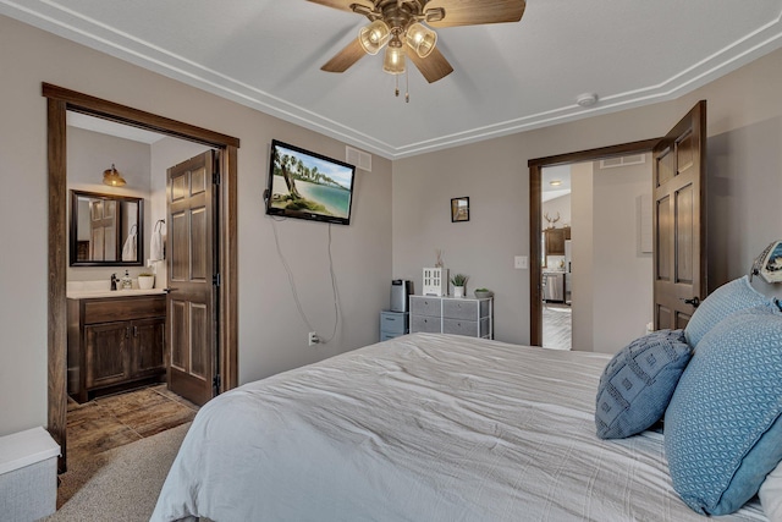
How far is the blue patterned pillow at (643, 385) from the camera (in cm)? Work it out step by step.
Edge pixels: (663, 329), (611, 439)
Real span ≈ 33.0 cm
Span in the image = √((663 - 611)² + (439 - 329)²) = 122 px
Focal length ≈ 370 px
Distance from the camera = focal length · real span / span in the image = 370 · 33.0 / 122 = 100.1 cm
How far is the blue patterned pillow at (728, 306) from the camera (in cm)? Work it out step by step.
Edge pixels: (686, 342), (763, 293)
Real span ≈ 28.9 cm
Span in the image = √((763 - 686)² + (342 - 293)²) = 91 px
Distance from the camera = focal length · real span / span in the image = 370 · 28.9 / 91 = 117.5 cm
